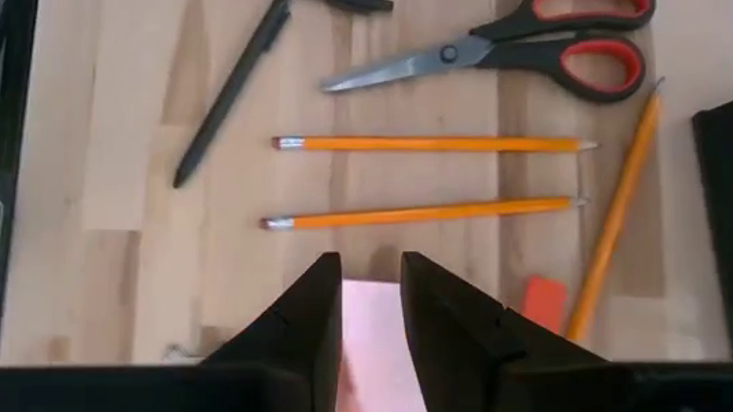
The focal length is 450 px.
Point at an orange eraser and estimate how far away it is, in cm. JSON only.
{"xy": [544, 291], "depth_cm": 24.4}
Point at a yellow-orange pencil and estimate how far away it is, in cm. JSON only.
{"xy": [593, 282], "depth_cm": 24.0}
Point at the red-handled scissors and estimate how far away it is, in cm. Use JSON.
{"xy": [486, 48], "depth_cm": 26.0}
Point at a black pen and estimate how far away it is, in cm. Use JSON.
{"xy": [276, 17], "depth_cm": 28.2}
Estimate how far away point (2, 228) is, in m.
0.289
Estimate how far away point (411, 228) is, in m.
0.262
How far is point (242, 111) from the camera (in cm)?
28.5
